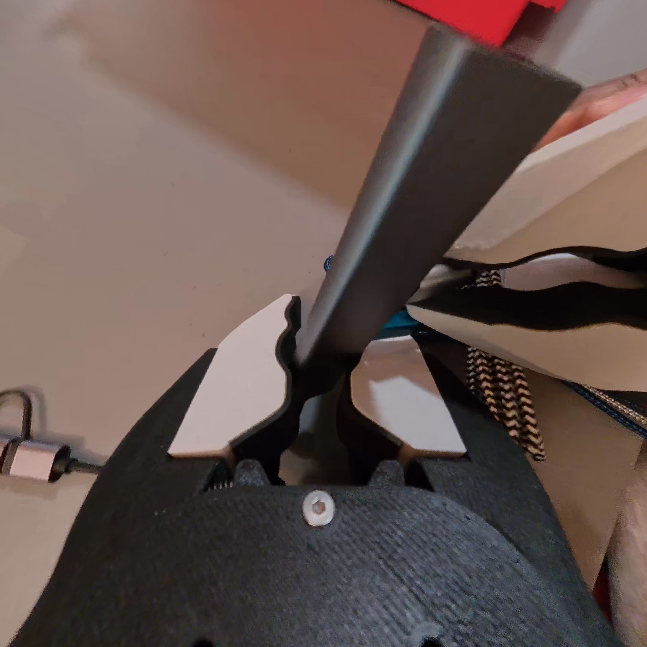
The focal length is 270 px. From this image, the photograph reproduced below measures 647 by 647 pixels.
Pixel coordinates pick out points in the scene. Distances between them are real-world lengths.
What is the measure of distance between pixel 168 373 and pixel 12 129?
0.595ft

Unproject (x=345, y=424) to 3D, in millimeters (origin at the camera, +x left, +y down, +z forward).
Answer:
(-6, 28, 76)

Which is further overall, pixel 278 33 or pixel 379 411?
pixel 278 33

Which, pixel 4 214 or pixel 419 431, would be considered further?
pixel 4 214

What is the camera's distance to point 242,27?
0.574ft

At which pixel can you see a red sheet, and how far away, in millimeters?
(490, 14), 155 millimeters

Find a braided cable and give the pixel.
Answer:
[500, 396]

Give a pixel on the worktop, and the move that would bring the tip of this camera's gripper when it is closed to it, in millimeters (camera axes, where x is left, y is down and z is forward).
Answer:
[122, 210], offset (113, -55, 11)

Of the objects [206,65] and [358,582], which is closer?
[358,582]

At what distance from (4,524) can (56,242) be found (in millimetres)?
142

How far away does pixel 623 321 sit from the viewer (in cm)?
6.2

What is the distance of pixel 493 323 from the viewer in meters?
0.070

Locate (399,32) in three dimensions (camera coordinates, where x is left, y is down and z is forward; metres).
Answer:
(-0.049, -0.185, 0.173)

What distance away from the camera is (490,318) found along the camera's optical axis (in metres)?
0.071

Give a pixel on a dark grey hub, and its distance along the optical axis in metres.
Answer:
[413, 196], 0.040 metres

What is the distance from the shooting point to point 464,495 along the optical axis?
0.055 meters

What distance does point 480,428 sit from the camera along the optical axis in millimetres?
68

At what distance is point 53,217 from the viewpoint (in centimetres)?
15.4

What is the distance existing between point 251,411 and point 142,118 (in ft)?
0.645

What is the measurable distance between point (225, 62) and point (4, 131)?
14.0 centimetres

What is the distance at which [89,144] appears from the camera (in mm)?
162

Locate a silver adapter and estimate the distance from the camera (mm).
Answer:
(31,458), 126 mm
